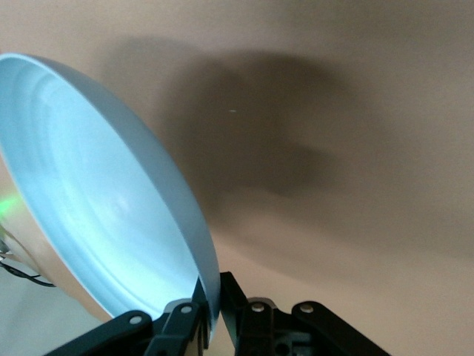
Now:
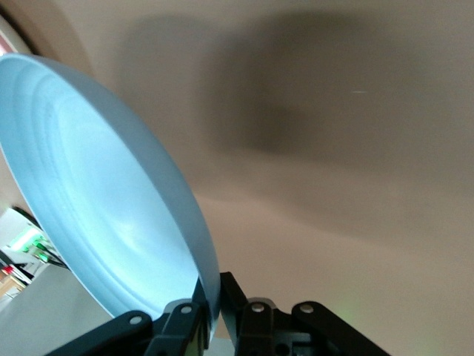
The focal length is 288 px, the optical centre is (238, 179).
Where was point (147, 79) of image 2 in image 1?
hidden
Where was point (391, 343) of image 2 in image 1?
out of view
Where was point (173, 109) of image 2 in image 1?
hidden
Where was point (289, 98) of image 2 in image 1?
[181, 108]
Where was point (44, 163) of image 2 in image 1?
moved
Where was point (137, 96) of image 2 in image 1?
hidden
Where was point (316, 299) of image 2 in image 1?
hidden
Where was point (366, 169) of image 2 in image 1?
[252, 186]
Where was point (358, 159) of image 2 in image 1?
[245, 175]
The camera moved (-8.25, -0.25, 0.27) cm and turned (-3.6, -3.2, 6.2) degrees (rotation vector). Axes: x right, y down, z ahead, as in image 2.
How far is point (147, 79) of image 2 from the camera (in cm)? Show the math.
Same point in image 1: hidden, so can't triangulate
Depth ≈ 29.7 cm
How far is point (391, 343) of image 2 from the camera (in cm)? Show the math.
Same point in image 1: out of view, so can't triangulate
Depth ≈ 39.8 cm
